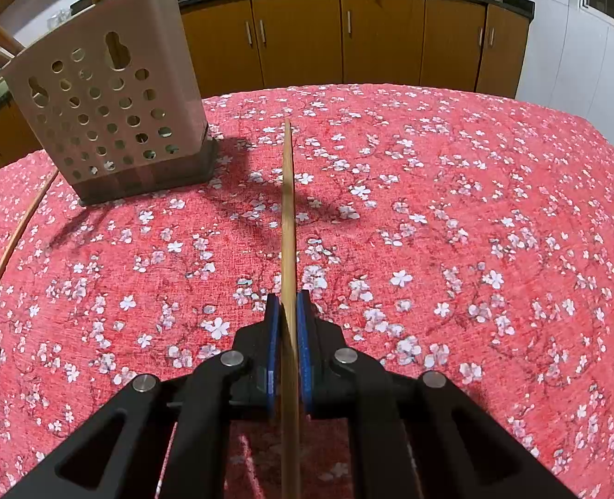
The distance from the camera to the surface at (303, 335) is 86 millimeters.
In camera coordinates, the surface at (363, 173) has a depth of 188 millimeters.
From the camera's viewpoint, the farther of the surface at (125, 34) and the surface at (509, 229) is the surface at (509, 229).
